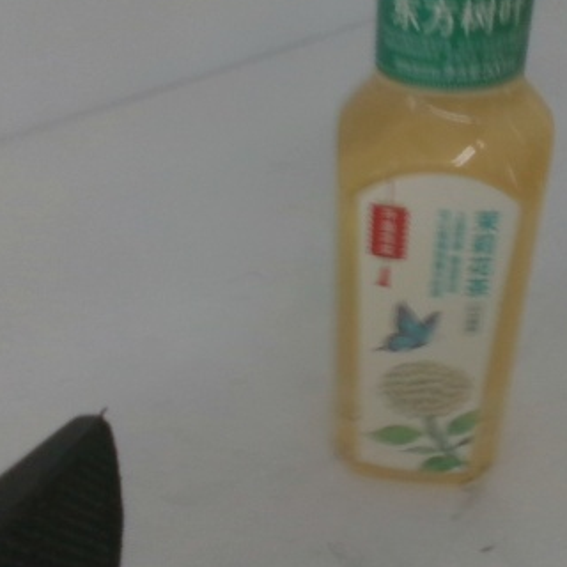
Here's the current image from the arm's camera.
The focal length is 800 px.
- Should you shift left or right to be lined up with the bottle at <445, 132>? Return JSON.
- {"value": "right"}
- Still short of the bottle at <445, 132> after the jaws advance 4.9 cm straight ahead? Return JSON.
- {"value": true}
